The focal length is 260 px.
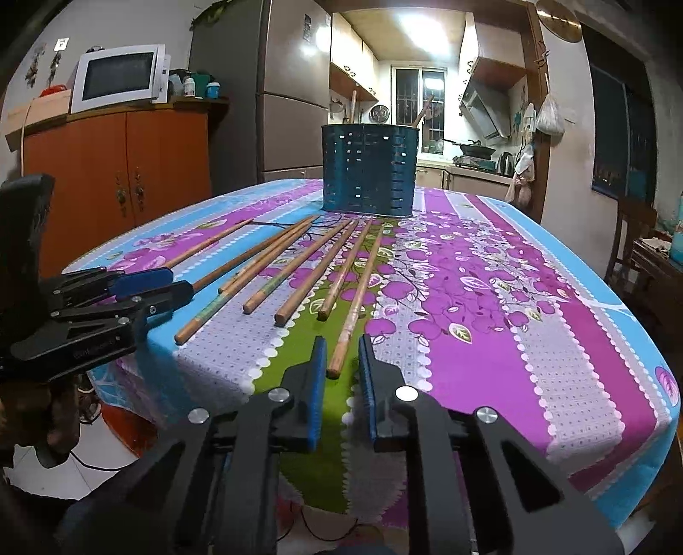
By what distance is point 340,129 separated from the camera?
1.104ft

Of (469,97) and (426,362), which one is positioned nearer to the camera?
(426,362)

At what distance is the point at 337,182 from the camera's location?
38.2cm

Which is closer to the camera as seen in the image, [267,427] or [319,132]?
[267,427]

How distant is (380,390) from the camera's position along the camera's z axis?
82 mm

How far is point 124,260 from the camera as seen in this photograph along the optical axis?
0.814 feet

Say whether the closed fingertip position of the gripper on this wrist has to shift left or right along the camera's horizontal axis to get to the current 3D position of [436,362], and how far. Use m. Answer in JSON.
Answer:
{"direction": "right", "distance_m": 0.047}

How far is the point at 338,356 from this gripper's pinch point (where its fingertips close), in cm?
0.5

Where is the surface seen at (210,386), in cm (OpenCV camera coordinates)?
(-6.8, 5.3, 11.5)

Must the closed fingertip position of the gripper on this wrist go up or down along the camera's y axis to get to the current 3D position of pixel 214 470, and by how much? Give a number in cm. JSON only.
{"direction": "down", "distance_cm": 1.8}

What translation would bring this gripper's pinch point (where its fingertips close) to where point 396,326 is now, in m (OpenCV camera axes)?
(0.031, -0.010, 0.023)

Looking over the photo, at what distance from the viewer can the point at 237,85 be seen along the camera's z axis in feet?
2.748

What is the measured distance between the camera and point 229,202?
51.6 centimetres

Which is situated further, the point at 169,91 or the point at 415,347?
the point at 169,91

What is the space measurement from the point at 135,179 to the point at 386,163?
862mm

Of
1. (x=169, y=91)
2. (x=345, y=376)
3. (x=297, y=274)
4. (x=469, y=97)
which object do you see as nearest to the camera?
(x=345, y=376)

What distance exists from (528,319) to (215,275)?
0.249 metres

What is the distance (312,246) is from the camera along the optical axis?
0.844 feet

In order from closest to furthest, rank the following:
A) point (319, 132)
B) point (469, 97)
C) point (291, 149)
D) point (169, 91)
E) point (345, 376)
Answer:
point (345, 376) → point (169, 91) → point (291, 149) → point (319, 132) → point (469, 97)

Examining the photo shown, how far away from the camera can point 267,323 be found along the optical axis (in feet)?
0.505

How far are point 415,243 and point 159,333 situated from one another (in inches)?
10.06

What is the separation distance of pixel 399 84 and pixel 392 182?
3713 millimetres

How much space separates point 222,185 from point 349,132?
0.981 m

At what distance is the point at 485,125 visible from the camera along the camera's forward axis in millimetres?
1981

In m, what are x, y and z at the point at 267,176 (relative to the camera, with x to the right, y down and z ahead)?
(-0.311, -0.438, 0.996)

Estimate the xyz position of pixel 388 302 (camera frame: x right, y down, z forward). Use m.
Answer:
(0.031, 0.014, 0.175)

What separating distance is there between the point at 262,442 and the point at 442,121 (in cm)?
396.8
